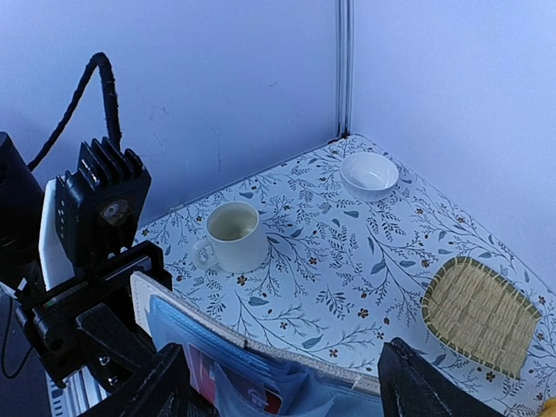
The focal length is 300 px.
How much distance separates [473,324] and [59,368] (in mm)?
512

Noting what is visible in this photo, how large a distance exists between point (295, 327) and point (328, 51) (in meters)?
0.605

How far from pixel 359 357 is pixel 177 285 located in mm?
324

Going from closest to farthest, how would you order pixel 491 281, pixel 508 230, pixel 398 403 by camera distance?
pixel 398 403
pixel 491 281
pixel 508 230

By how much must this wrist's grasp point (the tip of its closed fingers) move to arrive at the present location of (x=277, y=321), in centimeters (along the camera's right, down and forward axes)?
(-0.4, 12.4, 33.9)

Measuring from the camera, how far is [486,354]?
1.065 feet

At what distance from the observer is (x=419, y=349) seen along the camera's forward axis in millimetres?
372

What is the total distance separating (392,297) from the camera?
0.440 metres

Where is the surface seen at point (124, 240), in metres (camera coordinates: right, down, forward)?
(-0.078, 0.017, 0.135)

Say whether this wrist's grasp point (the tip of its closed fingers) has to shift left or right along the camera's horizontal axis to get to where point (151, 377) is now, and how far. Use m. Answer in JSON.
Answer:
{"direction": "left", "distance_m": 0.037}

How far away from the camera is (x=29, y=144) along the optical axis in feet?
1.365

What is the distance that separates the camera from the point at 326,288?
46.6 cm

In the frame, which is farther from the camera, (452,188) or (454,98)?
(452,188)

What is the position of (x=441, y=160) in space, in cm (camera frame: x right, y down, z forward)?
(34.2, -9.9, 55.5)

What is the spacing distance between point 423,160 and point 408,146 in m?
0.049

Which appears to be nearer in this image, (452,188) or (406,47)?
(406,47)

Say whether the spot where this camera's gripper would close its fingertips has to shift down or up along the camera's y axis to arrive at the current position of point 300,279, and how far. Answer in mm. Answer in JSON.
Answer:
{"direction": "down", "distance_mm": 67}

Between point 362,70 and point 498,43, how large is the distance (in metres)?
0.352

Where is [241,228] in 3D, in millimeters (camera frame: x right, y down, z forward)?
(-66, 36, 510)

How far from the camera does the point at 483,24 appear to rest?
33.5 cm

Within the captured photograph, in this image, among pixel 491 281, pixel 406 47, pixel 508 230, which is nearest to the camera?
pixel 491 281

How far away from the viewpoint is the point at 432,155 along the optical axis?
573 millimetres

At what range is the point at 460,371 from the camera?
13.16 inches

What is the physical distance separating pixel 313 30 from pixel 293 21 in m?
0.059

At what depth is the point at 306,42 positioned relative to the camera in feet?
1.965

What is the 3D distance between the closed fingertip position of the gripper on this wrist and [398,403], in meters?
0.043

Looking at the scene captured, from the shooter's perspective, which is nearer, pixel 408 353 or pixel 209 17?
pixel 408 353
